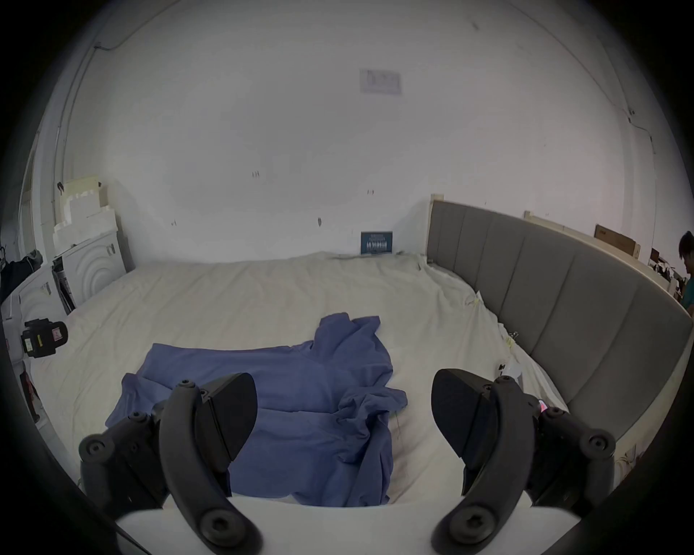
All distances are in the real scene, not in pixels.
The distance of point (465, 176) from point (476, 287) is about 78.2 cm.
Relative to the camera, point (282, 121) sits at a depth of 82.7 cm.
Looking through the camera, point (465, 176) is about 98.2 cm away.
